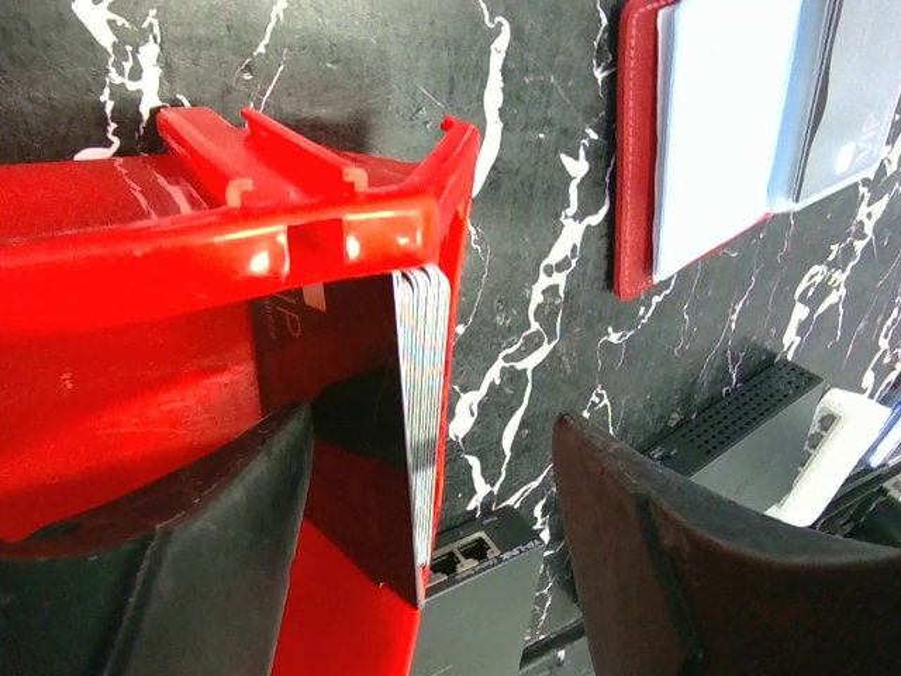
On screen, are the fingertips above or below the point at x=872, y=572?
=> above
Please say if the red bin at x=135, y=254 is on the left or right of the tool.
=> left
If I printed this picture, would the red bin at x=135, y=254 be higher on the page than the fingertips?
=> yes
